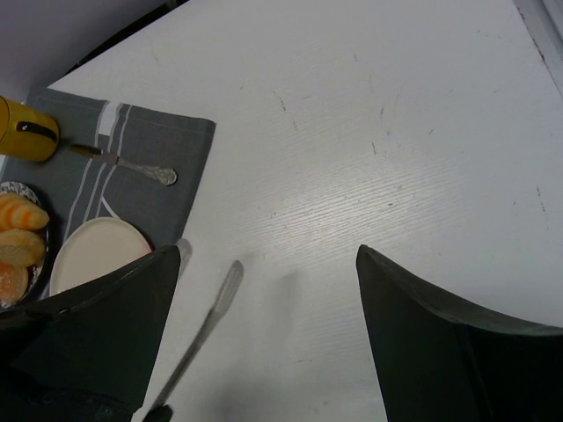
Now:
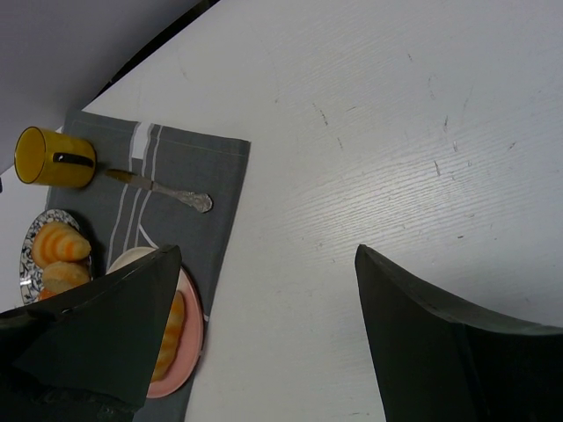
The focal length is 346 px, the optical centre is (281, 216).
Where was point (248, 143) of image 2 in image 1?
[214, 124]
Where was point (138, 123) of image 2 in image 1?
[107, 102]
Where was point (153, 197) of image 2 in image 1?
[118, 171]
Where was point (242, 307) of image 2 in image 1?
[200, 271]
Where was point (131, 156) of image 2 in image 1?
[98, 132]
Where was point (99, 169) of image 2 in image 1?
[63, 144]
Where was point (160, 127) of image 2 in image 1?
[129, 107]
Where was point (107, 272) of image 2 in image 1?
[64, 243]
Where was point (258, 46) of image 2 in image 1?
[227, 39]
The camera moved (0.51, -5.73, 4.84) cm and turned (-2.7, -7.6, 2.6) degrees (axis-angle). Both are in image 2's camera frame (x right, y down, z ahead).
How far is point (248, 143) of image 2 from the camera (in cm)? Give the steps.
Same point in image 1: (214, 124)
Lens distortion: small
Without the rotation = (214, 124) rotated by (2.7, 7.6, -2.6) degrees = (256, 110)
Shift in y = 110 - 143 = -33 px
Pixels from centre = 110 - 216 = -106 px
Depth = (focal length * move down - pixels from centre * move ahead) / shift = (346 * (-5.73) - (-106) * 4.84) / (-33) = (-1982.58 - (-513.04)) / (-33) = -1469.54 / (-33) = 44.5 cm
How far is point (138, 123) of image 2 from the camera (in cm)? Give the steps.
Same point in image 1: (107, 102)
Lens distortion: small
Without the rotation = (107, 102) rotated by (2.7, 7.6, -2.6) degrees = (154, 97)
Shift in y = 97 - 123 = -26 px
Pixels from centre = 97 - 216 = -119 px
Depth = (focal length * move down - pixels from centre * move ahead) / shift = (346 * (-5.73) - (-119) * 4.84) / (-26) = (-1982.58 - (-575.96)) / (-26) = -1406.62 / (-26) = 54.1 cm
